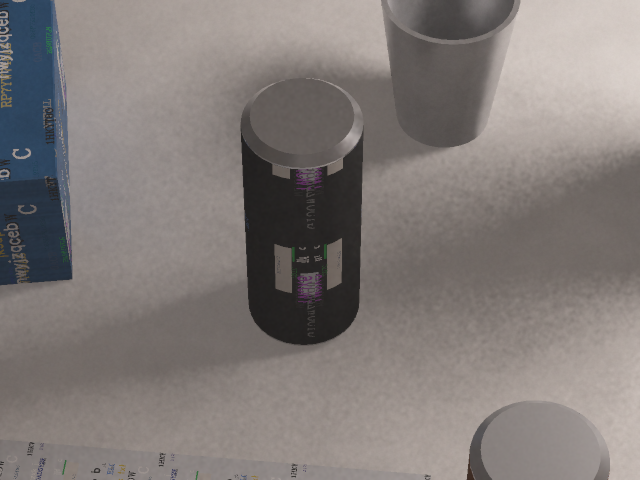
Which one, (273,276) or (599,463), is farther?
(273,276)

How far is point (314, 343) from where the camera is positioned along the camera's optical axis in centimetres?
95.8

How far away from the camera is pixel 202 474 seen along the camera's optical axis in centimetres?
91.7

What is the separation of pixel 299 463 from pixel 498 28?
23.1 centimetres

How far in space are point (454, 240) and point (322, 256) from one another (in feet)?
0.380

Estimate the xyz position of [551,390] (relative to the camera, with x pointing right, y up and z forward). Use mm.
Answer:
(108, -70, 947)

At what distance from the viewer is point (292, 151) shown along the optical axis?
0.862 meters

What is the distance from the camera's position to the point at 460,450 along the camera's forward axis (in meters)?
0.926

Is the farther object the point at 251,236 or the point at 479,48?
the point at 479,48

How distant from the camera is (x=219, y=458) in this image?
3.028 feet

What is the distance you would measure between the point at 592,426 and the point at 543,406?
0.020 metres

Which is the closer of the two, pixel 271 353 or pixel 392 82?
pixel 271 353

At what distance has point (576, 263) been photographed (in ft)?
3.267

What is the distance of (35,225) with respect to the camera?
955 mm

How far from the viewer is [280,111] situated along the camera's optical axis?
0.877 metres

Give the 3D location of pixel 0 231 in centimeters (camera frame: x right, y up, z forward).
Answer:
(-15.0, 0.4, 95.6)

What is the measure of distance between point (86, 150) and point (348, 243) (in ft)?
0.624
